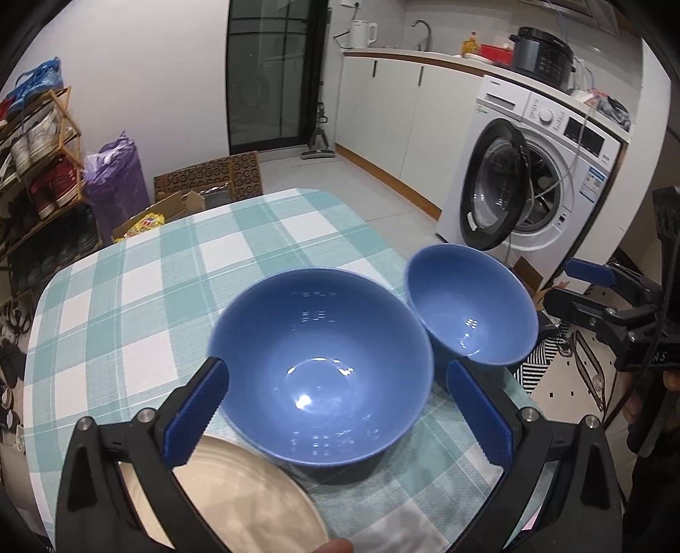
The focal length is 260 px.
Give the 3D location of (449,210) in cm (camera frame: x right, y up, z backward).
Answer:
(52.8, 34.1, -112.8)

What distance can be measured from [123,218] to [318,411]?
0.89m

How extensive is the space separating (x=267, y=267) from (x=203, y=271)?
0.10 m

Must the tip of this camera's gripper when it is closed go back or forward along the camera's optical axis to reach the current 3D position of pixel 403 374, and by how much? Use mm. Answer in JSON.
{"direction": "forward", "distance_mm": 74}

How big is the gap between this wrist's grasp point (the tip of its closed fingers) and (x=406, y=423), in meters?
0.08

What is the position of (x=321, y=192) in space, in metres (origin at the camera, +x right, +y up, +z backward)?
(-0.036, 0.194, -0.541)

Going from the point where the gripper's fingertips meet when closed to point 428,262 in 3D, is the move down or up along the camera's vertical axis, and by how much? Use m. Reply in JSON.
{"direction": "up", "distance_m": 0.058}

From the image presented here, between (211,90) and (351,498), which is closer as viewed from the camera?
(351,498)

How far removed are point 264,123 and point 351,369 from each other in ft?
6.16

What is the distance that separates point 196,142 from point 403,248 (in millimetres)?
1053

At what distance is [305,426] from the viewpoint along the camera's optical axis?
208 millimetres

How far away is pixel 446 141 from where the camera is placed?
1084 mm

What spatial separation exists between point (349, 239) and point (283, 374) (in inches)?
10.16

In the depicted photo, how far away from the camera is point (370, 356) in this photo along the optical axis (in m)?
0.25

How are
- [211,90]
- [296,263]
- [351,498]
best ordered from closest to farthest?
[351,498]
[296,263]
[211,90]

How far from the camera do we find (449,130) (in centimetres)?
103.7

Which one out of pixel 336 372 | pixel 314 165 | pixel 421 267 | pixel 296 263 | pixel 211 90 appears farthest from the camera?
pixel 314 165

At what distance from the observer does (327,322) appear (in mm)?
262

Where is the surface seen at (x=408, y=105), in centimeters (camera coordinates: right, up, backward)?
(39.1, 98.6, -117.9)

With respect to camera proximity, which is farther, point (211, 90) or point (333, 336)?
point (211, 90)

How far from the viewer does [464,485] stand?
0.595ft

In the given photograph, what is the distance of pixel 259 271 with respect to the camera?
0.36 metres

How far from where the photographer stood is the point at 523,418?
0.188ft

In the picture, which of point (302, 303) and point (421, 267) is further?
point (421, 267)

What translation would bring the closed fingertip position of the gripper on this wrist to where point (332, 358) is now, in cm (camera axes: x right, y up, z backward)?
(-0.5, -4.4, -12.9)

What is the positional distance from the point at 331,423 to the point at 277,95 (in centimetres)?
194.0

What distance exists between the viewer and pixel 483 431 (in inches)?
2.68
